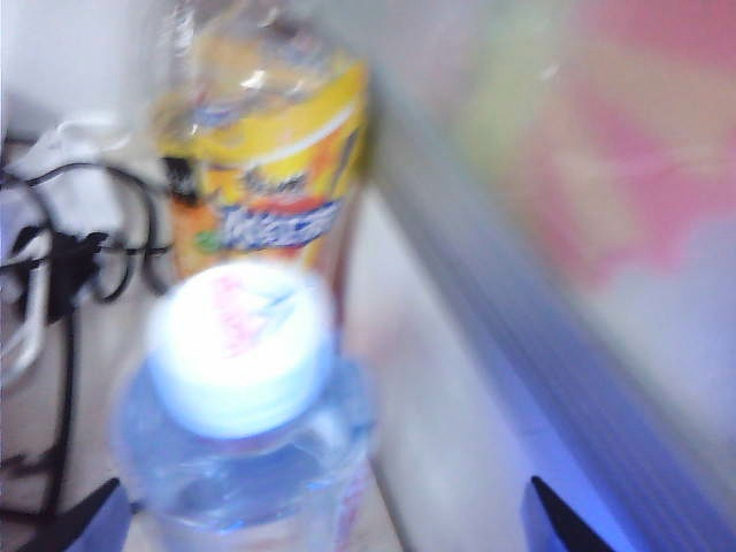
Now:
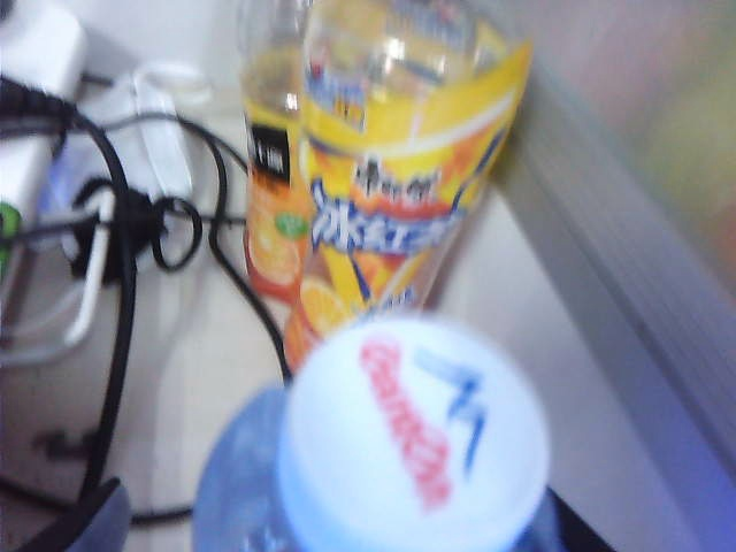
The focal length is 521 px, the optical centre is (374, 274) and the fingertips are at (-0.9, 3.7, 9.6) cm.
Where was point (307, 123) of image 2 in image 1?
[202, 147]
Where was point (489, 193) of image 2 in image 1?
[365, 186]
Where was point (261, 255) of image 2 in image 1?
[185, 273]
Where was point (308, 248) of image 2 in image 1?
[219, 256]
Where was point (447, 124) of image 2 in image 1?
[307, 130]
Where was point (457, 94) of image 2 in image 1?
[311, 106]
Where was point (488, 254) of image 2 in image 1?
[373, 242]
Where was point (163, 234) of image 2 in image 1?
[101, 269]
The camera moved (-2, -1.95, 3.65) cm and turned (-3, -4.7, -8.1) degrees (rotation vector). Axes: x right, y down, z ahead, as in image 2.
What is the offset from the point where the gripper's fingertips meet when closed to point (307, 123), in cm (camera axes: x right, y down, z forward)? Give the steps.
In image 1: (202, 147)
Lens distortion: small
With the camera's turn undone = (202, 147) rotated by (3, 4.7, 8.1) degrees = (267, 101)
Disparity in x = 267 - 307 = -40 px
Pixels from centre = 267 - 374 = -107 px
Depth = (focal length · move right - pixels from centre · move ahead) / disparity = (521 · (-2) - (-107) · 3.65) / (-40) = (-1042 - (-390.55)) / (-40) = -651.45 / (-40) = 16.3 cm
Right of the camera = (x - centre x) · depth / focal length = (307 - 374) · 16.3 / 521 = -2.1 cm
Down from the camera = (y - centre y) · depth / focal length = (123 - 274) · 16.3 / 521 = -4.7 cm
Offset = (right, down, depth) - fingertips = (-2.1, -4.7, 16.3) - (-0.9, 3.7, 9.6) = (-1.2, -8.4, 6.7) cm
Between the fingers? no
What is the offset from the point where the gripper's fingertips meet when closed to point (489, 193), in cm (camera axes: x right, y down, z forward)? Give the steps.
In image 1: (365, 186)
Lens distortion: small
With the camera's turn undone = (365, 186) rotated by (3, 4.7, 8.1) degrees = (422, 160)
Disparity in x = 422 - 489 = -67 px
Pixels from centre = 422 - 374 = 48 px
Depth = (focal length · move right - pixels from centre · move ahead) / disparity = (521 · (-2) - 48 · 3.65) / (-67) = (-1042 - 175.2) / (-67) = -1217.2 / (-67) = 18.2 cm
Right of the camera = (x - centre x) · depth / focal length = (489 - 374) · 18.2 / 521 = 4.0 cm
Down from the camera = (y - centre y) · depth / focal length = (193 - 274) · 18.2 / 521 = -2.8 cm
Offset = (right, down, depth) - fingertips = (4.0, -2.8, 18.2) - (-0.9, 3.7, 9.6) = (4.9, -6.5, 8.6) cm
Between the fingers? no
